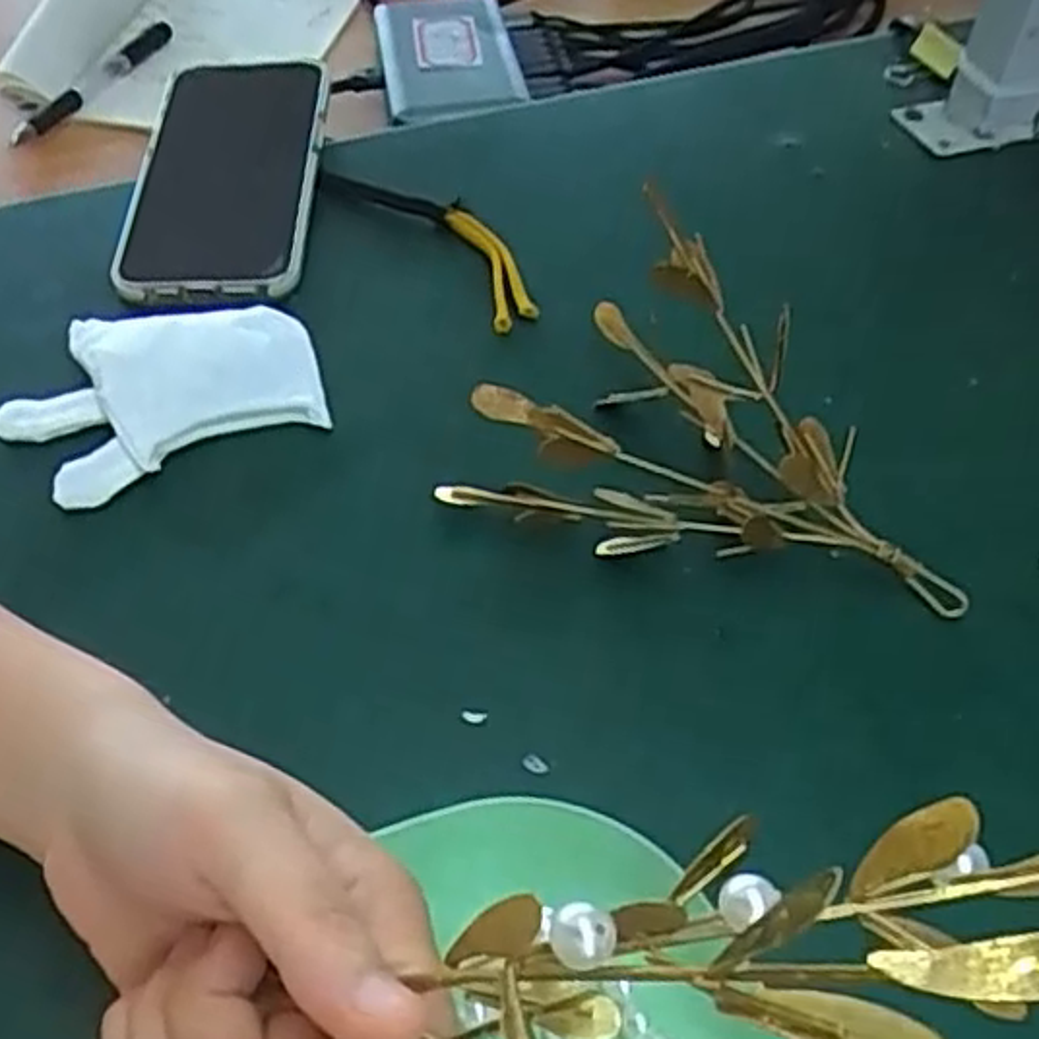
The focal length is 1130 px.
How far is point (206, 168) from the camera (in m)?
0.51
